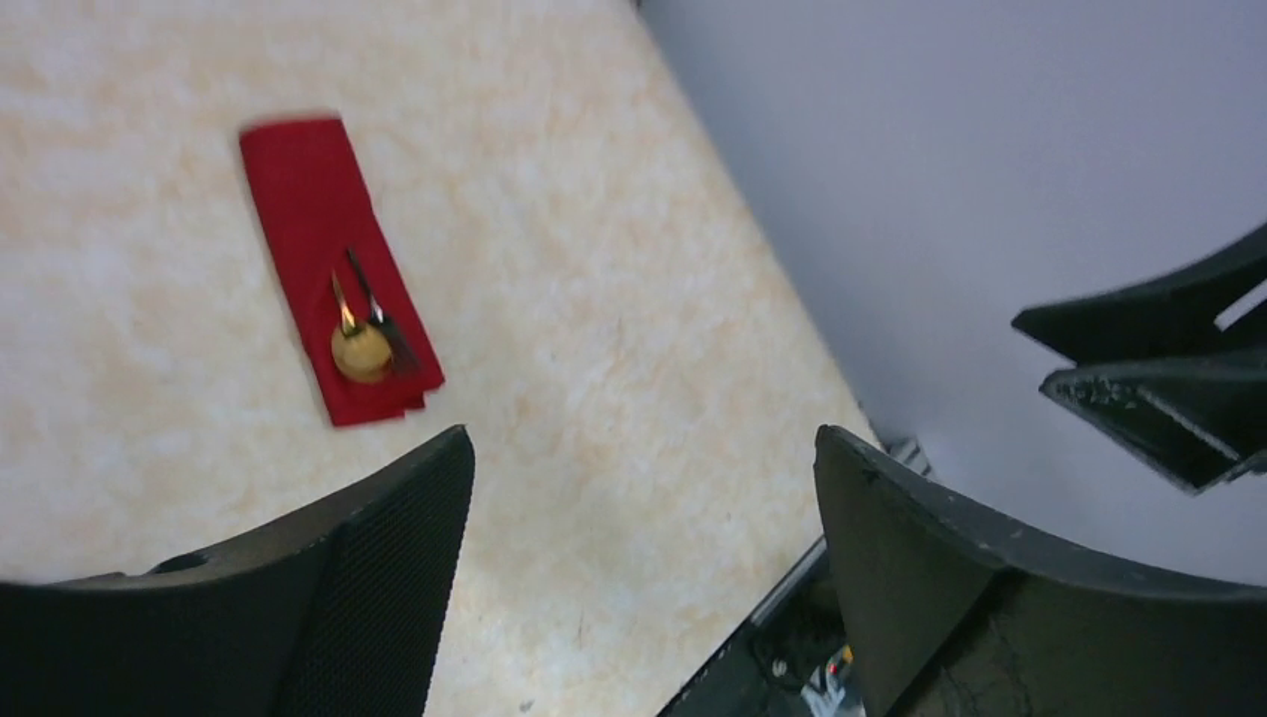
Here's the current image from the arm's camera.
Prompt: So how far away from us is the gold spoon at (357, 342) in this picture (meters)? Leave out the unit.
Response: 0.468

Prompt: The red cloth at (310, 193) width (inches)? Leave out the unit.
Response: 3.3

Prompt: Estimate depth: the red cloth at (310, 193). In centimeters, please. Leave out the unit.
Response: 49.3

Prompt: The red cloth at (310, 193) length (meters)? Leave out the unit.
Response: 0.247

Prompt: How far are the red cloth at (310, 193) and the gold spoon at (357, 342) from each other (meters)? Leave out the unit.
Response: 0.128

